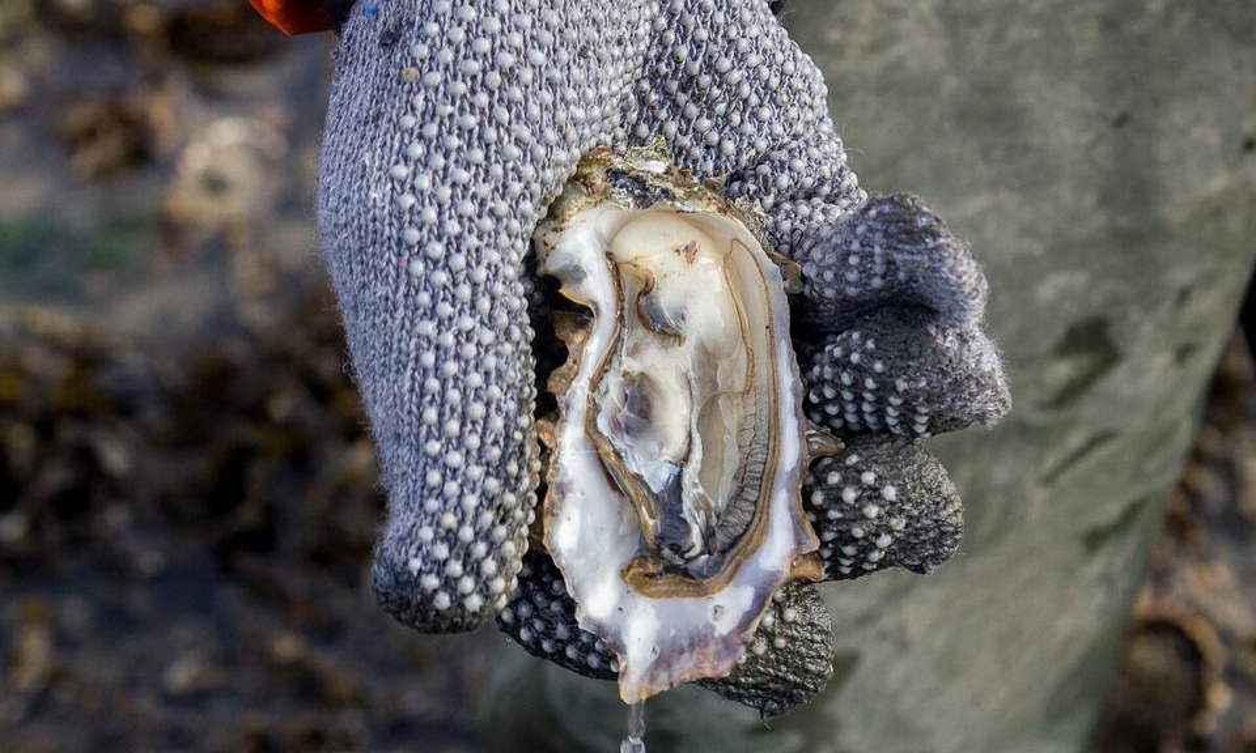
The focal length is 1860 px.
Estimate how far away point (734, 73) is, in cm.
36.3
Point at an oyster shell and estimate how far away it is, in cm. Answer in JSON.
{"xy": [671, 420], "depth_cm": 37.2}
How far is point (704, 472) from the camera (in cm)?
37.2
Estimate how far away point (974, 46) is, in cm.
43.9
